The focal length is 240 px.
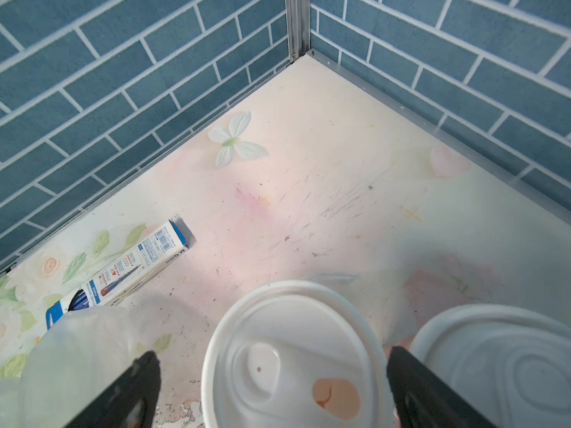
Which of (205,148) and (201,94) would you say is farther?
(201,94)

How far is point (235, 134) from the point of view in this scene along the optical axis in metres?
0.413

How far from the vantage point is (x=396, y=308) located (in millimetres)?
285

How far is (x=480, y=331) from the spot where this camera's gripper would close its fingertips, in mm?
96

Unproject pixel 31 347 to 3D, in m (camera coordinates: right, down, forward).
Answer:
(-0.335, 0.163, 0.286)

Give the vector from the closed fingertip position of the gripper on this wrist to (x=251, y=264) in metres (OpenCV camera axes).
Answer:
(-0.039, 0.010, 0.222)

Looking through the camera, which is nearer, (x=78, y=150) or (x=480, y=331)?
(x=480, y=331)

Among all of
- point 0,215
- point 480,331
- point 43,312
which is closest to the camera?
point 480,331

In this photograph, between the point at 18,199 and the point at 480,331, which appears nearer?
the point at 480,331

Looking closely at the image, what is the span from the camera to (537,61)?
0.281 metres

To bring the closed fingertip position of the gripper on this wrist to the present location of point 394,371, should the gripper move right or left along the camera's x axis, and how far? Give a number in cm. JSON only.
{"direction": "right", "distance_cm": 4.7}

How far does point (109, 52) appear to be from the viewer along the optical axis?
0.313m

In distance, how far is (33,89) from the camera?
280 mm

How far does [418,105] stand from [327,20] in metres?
0.215

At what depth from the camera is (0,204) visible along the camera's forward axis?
1.066 feet

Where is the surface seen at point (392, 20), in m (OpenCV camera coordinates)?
(0.152, -0.259, 0.368)

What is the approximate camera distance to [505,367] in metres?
0.104

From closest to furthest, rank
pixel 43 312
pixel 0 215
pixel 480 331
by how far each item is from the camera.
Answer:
pixel 480 331 → pixel 43 312 → pixel 0 215

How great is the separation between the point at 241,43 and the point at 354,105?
0.752 ft

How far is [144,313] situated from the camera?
296mm

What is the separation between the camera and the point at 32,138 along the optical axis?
307 millimetres

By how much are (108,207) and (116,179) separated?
0.084 meters

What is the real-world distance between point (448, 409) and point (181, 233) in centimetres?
33.9

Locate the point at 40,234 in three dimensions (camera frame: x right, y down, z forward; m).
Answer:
(-0.431, 0.034, 0.389)

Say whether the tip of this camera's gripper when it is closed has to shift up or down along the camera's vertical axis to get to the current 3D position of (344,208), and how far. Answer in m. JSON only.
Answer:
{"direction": "up", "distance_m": 0.060}

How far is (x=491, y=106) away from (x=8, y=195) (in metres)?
0.683

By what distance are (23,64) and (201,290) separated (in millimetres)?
326
